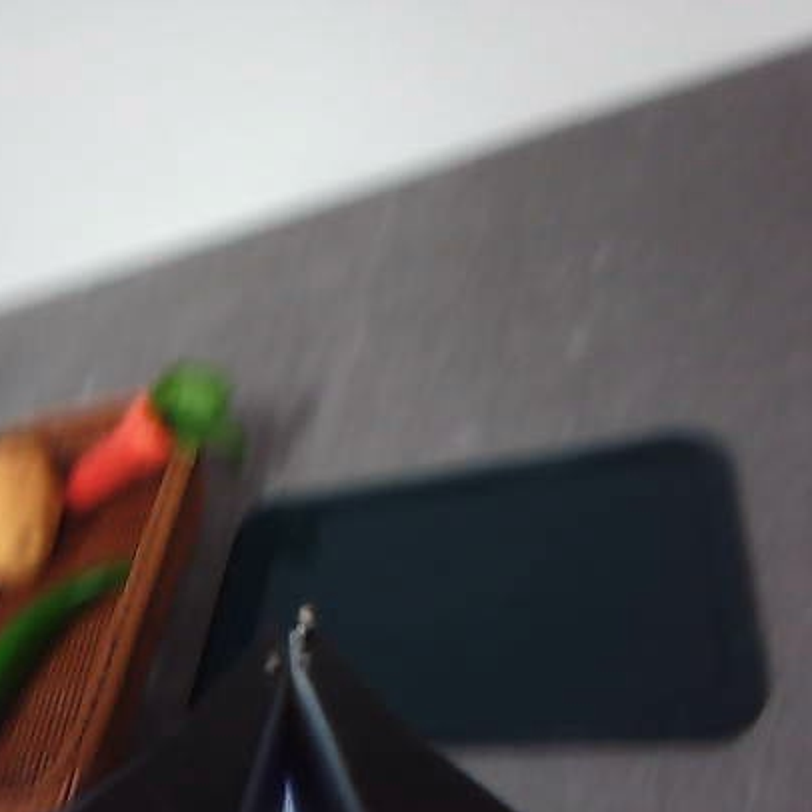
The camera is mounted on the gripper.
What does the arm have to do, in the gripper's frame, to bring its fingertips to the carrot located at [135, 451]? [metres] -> 0.092 to the left, 0.108 down and 0.402 forward
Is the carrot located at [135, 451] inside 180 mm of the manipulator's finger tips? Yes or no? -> no
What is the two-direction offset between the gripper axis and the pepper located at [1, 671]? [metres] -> 0.168 to the left and 0.222 down
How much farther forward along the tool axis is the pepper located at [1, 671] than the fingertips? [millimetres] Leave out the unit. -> 344
